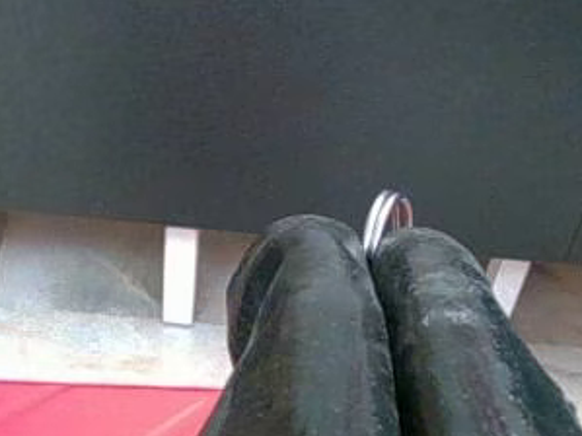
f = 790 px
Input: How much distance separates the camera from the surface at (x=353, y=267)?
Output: ~0.080 metres
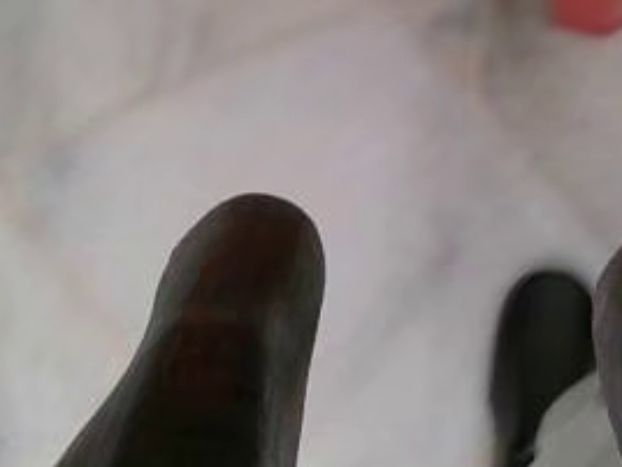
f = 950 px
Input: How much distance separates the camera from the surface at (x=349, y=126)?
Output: ~0.646 metres
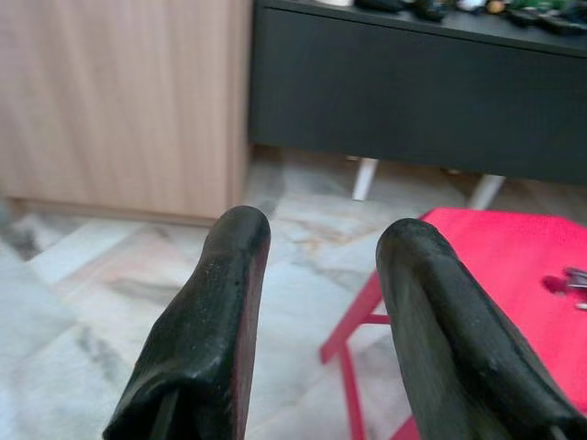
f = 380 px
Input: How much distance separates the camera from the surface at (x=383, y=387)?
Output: ~0.768 metres
